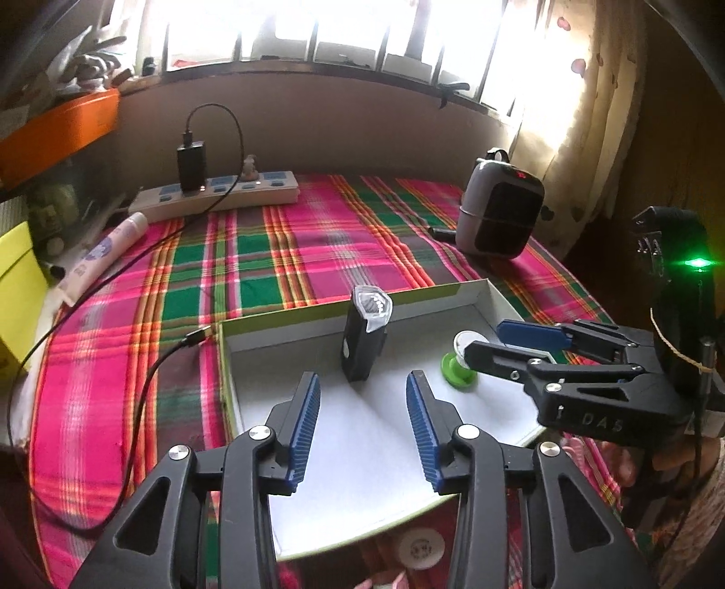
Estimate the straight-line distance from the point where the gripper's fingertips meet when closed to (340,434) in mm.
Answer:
60

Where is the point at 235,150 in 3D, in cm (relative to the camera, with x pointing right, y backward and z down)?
(-23.4, -41.7, -29.0)

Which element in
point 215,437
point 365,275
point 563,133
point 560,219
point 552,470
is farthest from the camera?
point 560,219

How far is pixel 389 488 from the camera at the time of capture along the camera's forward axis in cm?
14.5

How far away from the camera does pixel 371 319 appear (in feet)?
0.499

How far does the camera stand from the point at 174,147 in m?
0.358

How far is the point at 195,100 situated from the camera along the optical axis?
32.0cm

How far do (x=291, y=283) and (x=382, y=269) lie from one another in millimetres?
98

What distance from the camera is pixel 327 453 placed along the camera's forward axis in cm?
15.5

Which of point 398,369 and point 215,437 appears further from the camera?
point 398,369

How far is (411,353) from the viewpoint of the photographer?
22.2cm

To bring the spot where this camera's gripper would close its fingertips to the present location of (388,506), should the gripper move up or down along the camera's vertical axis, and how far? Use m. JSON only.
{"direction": "down", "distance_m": 0.084}

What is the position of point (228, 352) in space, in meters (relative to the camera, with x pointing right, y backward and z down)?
(-0.092, -0.175, 0.030)

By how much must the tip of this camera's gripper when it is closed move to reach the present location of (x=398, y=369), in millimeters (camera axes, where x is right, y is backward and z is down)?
(28, -78, 12)

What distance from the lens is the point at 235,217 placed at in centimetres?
32.4

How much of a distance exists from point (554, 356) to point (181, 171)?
517 mm

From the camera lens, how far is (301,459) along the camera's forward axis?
0.079m

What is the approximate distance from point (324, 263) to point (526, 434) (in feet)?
0.823

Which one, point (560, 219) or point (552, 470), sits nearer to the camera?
point (552, 470)

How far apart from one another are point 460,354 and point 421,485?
9.4cm

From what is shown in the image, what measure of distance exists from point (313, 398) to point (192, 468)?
0.058 meters

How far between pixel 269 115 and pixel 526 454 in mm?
561

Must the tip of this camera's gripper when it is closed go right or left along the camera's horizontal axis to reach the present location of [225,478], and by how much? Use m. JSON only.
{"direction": "left", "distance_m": 0.036}

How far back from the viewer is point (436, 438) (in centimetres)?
7.4

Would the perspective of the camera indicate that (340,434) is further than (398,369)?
No

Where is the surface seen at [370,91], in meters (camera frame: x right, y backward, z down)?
(0.016, -0.431, -0.427)

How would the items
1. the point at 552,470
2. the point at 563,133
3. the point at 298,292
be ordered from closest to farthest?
1. the point at 552,470
2. the point at 298,292
3. the point at 563,133
